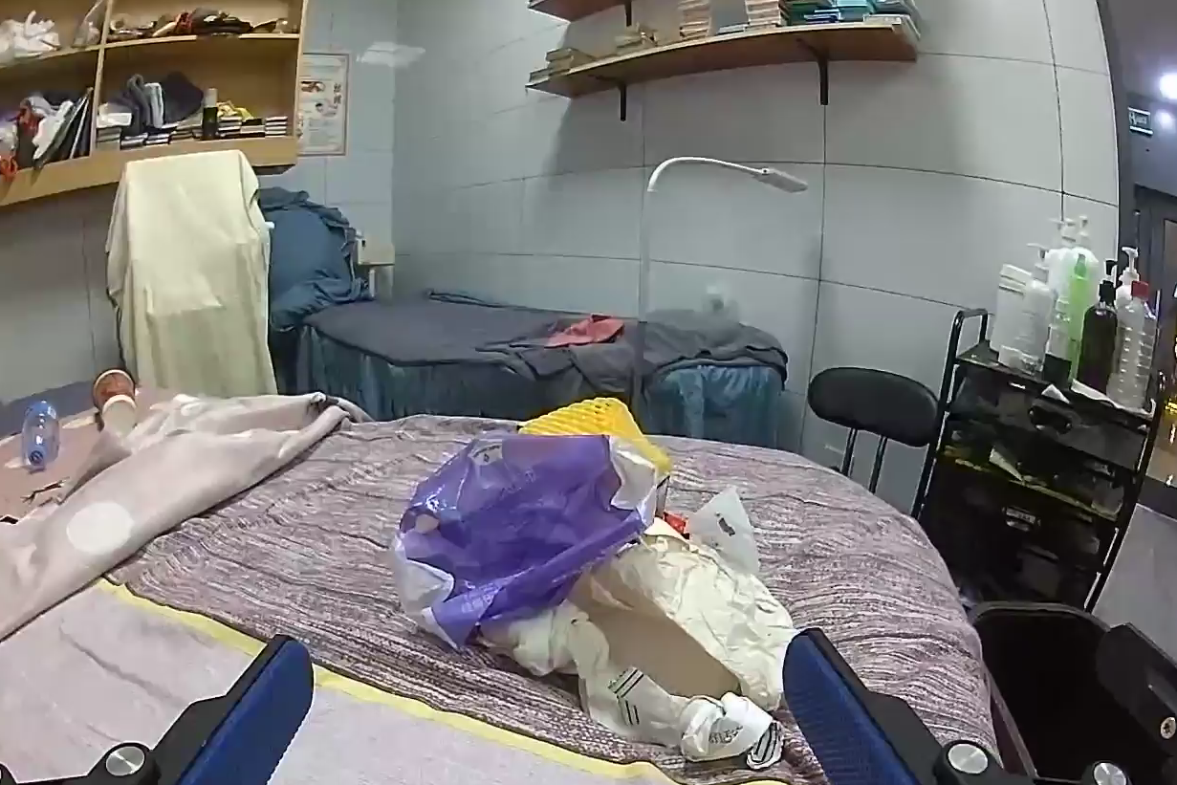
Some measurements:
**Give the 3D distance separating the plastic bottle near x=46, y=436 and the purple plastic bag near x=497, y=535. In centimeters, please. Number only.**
79.6

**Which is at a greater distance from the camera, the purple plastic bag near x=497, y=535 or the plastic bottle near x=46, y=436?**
plastic bottle

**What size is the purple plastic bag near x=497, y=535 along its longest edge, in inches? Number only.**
5.7

